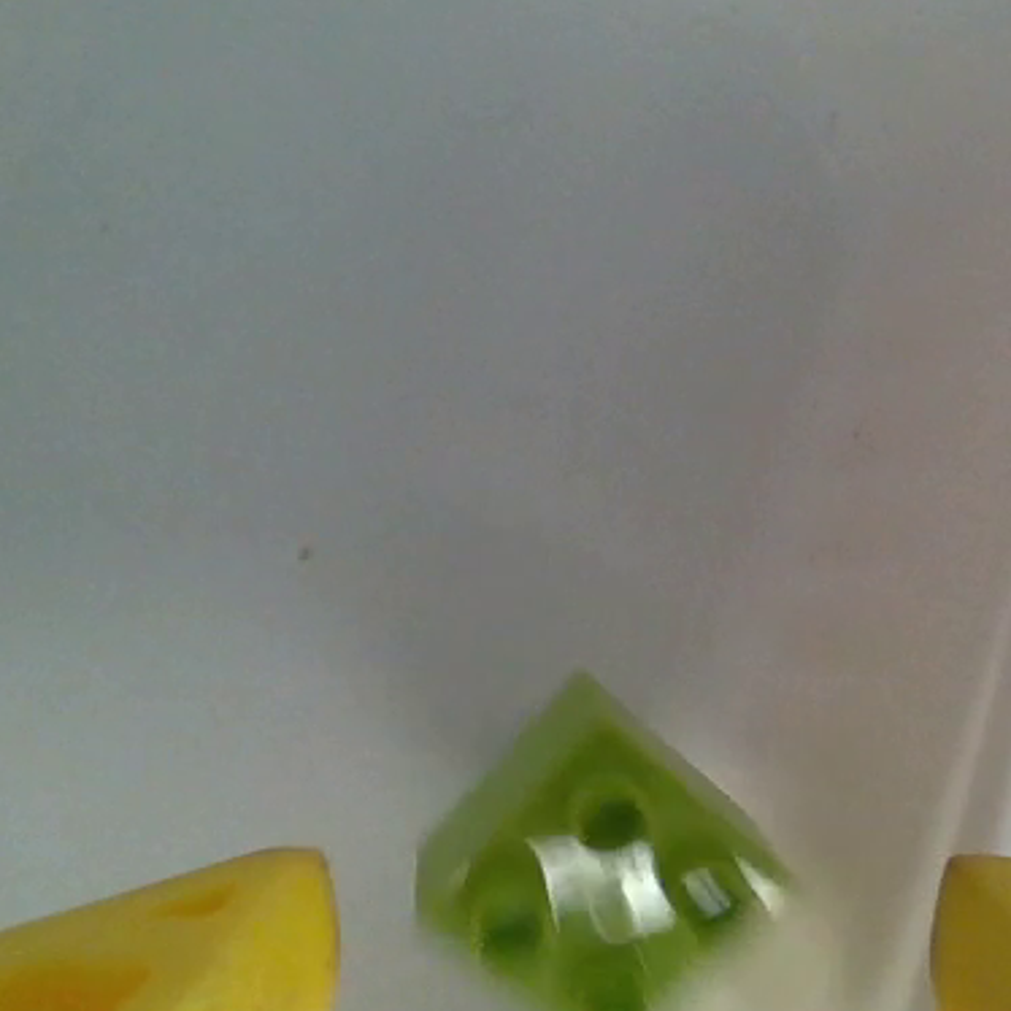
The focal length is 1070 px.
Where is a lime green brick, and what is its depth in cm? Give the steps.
Position in the image: (593, 874)
Edge pixels: (485, 777), (695, 968)
Span in the image = sqrt((695 - 485)**2 + (968 - 777)**2) = 284 px
Real span ~ 3.9 cm
Distance = focal length * real span / span in the image = 1070 * 3.9 / 284 = 14.7 cm
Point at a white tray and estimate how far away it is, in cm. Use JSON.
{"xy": [358, 301], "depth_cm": 15.9}
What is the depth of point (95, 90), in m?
0.153
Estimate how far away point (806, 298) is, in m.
0.175
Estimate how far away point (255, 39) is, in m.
0.158
